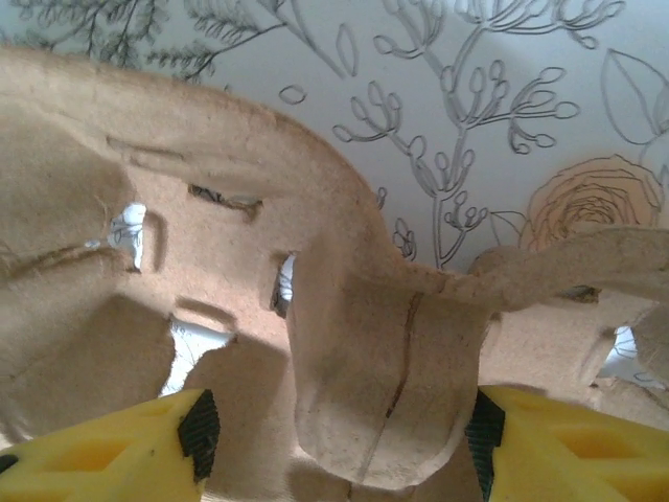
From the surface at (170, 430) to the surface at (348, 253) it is 4.7 cm.
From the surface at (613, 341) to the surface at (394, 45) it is 9.9 cm.
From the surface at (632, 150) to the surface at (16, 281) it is 16.0 cm.
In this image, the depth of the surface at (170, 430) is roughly 7.3 cm.
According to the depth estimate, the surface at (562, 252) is 7.6 cm from the camera.
